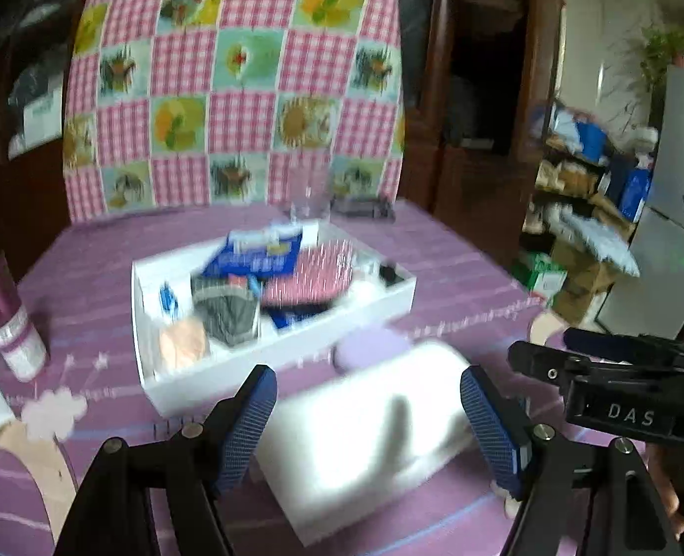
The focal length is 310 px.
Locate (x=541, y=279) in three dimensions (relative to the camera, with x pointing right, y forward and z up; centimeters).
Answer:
(73.0, 94.5, -0.2)

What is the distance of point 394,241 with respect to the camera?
48.6cm

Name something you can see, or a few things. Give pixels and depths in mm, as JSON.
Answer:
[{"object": "white tray", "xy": [245, 362], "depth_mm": 215}, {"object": "folded white towel", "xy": [366, 432], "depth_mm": 139}]

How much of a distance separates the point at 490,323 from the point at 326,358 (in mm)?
190

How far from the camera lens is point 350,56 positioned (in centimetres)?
44.2

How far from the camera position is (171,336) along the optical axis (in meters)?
0.243

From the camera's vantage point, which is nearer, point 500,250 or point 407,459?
point 407,459

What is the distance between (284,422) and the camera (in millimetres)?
141

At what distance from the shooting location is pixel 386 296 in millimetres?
282

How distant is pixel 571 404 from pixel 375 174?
0.619 m

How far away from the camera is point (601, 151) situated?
976 millimetres

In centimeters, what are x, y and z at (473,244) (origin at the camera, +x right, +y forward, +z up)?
(38.8, 84.3, 10.2)

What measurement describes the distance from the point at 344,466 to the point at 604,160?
1.662 m

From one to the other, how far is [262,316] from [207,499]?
24.9 centimetres

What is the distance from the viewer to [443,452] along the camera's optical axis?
0.165m

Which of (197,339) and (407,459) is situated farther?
(197,339)

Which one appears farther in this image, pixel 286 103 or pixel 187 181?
pixel 187 181

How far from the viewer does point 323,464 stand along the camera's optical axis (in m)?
0.122
